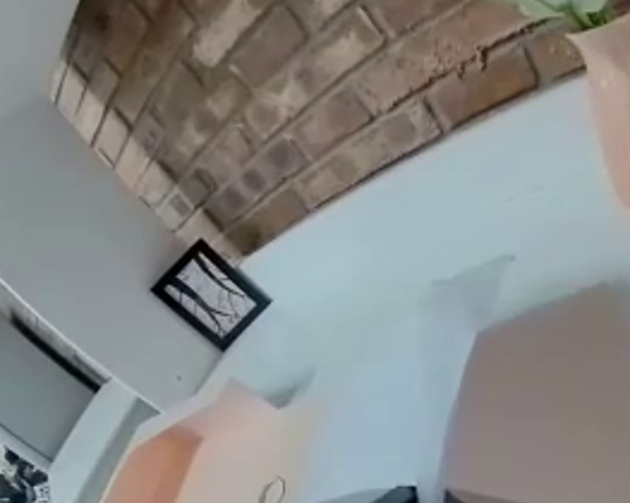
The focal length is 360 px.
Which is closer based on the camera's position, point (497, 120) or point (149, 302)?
point (497, 120)

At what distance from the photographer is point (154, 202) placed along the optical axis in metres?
0.727

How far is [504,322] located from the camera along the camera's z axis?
0.693 feet

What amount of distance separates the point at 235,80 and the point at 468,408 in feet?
1.578

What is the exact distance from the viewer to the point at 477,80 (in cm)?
34.9

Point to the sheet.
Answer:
(410, 384)

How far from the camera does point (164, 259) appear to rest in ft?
2.002

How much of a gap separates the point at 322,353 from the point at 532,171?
0.895ft

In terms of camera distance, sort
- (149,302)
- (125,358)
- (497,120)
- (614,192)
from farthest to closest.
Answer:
(149,302)
(125,358)
(497,120)
(614,192)

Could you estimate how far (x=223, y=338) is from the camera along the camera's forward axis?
605 mm

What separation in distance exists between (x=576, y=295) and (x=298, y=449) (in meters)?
0.237

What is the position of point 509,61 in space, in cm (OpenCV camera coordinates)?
(18.3, -20.4, 32.1)

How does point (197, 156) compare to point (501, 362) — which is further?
point (197, 156)

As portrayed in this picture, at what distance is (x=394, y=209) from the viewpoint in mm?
404

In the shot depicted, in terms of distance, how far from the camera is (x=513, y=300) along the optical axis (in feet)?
0.719

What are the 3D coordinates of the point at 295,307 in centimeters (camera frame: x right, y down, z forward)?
(-2.9, 7.8, 51.7)

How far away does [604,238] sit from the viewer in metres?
0.197

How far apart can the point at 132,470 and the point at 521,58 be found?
1.962 feet
